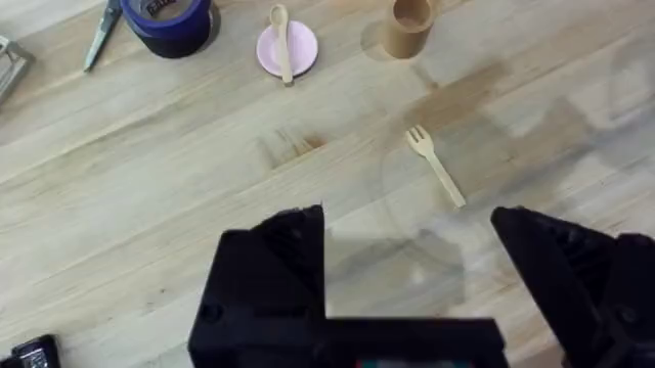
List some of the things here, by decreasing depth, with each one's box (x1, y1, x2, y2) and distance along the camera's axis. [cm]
1. scissors: [84, 0, 123, 73]; 49.2 cm
2. wooden spoon: [270, 4, 294, 87]; 48.8 cm
3. pink plate: [257, 20, 318, 77]; 48.6 cm
4. brown cup: [382, 0, 435, 58]; 47.2 cm
5. wooden fork: [405, 126, 466, 208]; 46.5 cm
6. blue tape roll: [121, 0, 212, 58]; 44.6 cm

